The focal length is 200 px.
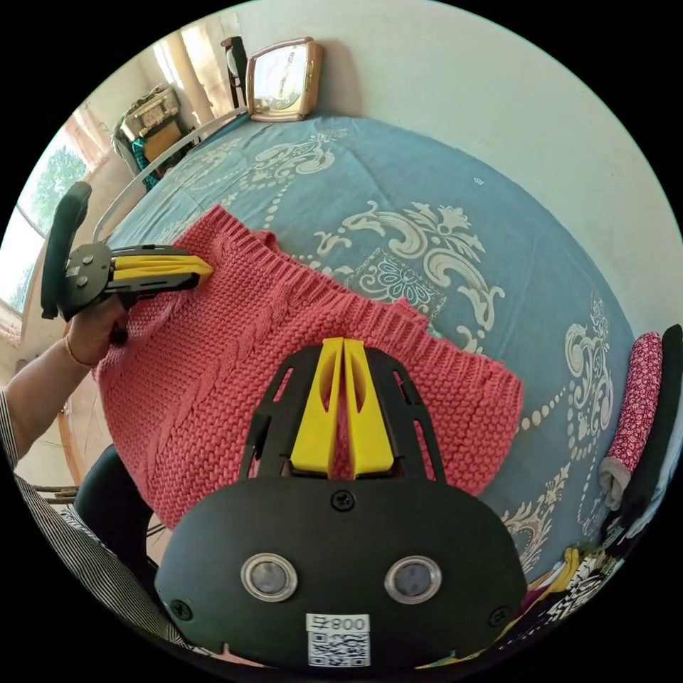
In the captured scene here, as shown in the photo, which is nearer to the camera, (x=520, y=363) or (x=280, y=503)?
(x=280, y=503)

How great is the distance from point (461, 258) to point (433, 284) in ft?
0.209

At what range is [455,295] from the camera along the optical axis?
21.0 centimetres

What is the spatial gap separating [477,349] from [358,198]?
0.267 m

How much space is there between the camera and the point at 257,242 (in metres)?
0.209

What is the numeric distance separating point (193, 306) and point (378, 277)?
0.734 ft

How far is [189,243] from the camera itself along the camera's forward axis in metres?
0.202

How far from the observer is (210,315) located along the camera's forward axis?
0.192m

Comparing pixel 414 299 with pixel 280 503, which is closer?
pixel 280 503

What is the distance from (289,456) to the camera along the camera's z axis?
61 mm

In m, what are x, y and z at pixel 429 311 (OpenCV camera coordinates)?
(0.095, -0.038, 0.209)

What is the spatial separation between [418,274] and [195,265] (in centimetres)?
27.0

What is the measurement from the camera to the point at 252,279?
0.199m

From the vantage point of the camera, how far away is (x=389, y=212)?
9.57 inches

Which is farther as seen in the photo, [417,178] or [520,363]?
[417,178]

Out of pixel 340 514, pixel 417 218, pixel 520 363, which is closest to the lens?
pixel 340 514

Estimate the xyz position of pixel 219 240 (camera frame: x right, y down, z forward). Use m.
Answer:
(-0.167, -0.141, 0.214)

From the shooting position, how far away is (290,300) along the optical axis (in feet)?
0.610

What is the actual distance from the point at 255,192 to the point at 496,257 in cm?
41.5

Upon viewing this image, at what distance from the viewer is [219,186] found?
304 millimetres

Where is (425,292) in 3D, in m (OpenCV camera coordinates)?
(0.094, -0.062, 0.214)

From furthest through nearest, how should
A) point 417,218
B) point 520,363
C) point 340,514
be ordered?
point 417,218, point 520,363, point 340,514

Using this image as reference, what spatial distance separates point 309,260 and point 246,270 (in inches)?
3.07
